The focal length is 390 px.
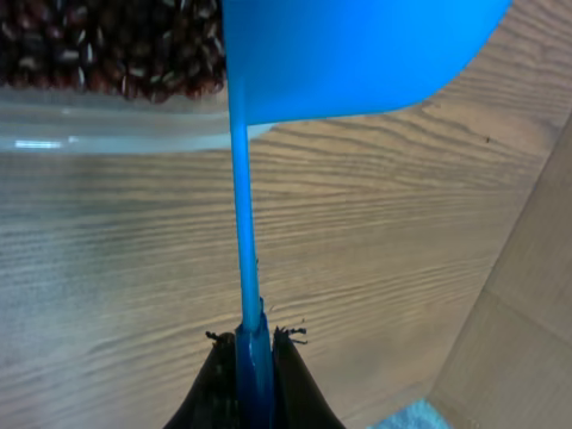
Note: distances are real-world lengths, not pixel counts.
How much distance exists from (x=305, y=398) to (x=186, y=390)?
25.9cm

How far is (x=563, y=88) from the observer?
0.399 metres

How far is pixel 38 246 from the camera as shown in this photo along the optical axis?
0.593 ft

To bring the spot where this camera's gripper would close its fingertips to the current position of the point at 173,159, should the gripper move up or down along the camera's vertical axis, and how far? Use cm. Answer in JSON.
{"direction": "up", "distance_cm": 6.3}

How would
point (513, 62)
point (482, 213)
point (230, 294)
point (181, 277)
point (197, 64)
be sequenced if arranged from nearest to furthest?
point (197, 64)
point (181, 277)
point (230, 294)
point (513, 62)
point (482, 213)

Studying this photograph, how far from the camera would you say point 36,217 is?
0.571ft

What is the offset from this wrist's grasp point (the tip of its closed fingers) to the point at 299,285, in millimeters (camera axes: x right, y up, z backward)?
(16, -22, -212)

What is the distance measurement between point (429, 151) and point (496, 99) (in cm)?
8.3

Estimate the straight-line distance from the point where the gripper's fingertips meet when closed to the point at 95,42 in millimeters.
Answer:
106

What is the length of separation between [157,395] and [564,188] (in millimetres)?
467

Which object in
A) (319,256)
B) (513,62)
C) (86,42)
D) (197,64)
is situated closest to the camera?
(86,42)

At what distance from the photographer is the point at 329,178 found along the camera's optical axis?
10.69 inches

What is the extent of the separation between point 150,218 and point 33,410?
0.450 ft

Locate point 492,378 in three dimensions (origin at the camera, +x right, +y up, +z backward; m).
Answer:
(0.277, -0.220, -0.531)

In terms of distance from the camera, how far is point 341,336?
377mm

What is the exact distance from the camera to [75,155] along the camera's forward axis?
17.2 centimetres

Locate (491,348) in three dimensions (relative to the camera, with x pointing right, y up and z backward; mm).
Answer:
(274, -179, -528)

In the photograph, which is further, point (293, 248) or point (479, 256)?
point (479, 256)

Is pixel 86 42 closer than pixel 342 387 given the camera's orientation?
Yes

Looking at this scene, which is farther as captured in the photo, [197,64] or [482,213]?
[482,213]

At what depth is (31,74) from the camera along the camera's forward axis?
110 millimetres

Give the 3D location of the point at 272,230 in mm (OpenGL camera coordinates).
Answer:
(-10, -11, -263)

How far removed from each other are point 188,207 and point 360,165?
0.430 feet

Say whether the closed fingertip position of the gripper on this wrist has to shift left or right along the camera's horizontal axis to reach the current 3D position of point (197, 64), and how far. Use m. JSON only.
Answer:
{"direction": "left", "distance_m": 0.027}

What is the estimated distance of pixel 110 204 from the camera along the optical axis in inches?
7.54

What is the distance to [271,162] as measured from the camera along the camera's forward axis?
0.237 meters

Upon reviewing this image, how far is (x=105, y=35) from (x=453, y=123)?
0.932 feet
